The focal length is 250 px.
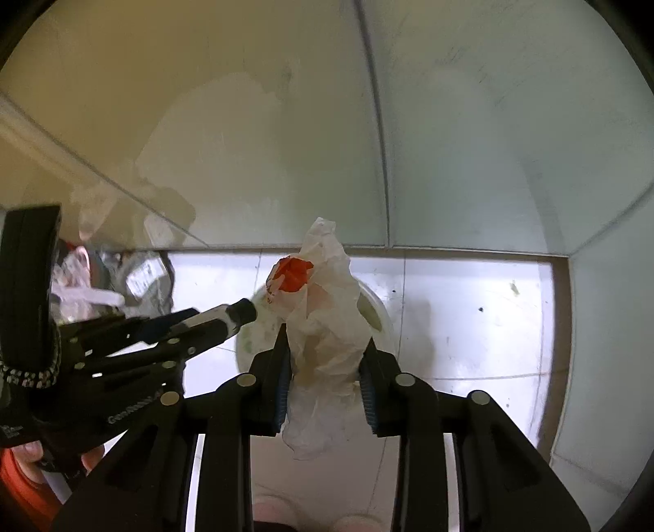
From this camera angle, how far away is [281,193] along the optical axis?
0.241 meters

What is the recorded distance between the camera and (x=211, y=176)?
0.706ft

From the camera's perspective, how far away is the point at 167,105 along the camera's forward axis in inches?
4.81

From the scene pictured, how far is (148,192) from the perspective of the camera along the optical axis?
24.3cm

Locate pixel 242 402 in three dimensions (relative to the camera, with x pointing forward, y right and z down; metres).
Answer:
(0.064, -0.023, 0.039)

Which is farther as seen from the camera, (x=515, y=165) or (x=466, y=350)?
(x=466, y=350)

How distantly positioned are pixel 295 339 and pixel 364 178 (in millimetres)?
153

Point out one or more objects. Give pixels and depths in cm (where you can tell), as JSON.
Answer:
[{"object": "wall panels", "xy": [470, 143], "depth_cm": 13.4}, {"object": "bag", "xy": [323, 327]}, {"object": "bin", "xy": [382, 319]}]

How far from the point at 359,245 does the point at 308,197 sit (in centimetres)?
13.6

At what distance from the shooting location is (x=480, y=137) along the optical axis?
126 millimetres

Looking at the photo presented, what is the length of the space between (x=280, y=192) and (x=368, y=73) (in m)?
0.155

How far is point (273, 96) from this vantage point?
12.4cm

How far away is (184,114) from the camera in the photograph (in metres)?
0.134

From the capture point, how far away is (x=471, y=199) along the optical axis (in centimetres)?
19.9

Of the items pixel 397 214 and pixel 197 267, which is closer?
pixel 397 214

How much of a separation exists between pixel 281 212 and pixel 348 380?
22.1 centimetres

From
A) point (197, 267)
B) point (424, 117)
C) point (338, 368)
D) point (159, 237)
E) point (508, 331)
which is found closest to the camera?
point (338, 368)

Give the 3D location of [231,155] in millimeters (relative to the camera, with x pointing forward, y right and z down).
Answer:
(184, -73, -95)
